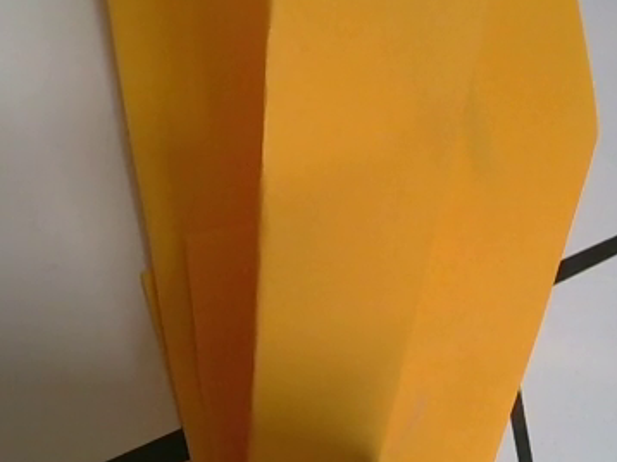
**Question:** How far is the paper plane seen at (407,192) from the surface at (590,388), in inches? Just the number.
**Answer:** 2.7

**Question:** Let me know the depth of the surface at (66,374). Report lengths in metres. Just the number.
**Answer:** 0.074

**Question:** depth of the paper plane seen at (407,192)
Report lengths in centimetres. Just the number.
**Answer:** 9.3

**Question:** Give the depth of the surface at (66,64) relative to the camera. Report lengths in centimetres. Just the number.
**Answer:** 7.6

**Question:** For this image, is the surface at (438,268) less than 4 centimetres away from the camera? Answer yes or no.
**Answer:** no

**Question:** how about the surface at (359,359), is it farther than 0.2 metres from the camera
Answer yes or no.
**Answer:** no

